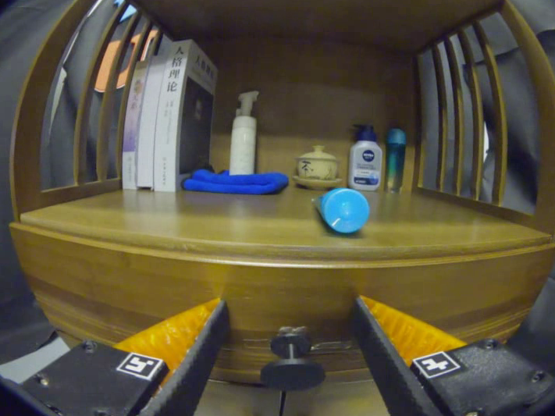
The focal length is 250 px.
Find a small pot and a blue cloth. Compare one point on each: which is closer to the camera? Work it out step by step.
Small pot: at (314, 164), depth ≈ 41.2 cm
Blue cloth: at (263, 183), depth ≈ 35.2 cm
Compare the depths: 35.2 < 41.2
Answer: blue cloth
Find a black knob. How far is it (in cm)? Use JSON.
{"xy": [290, 373], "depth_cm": 9.7}
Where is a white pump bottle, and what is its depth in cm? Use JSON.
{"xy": [245, 125], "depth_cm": 42.2}
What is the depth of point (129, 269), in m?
0.131
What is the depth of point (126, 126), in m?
0.306
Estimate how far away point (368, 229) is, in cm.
18.5
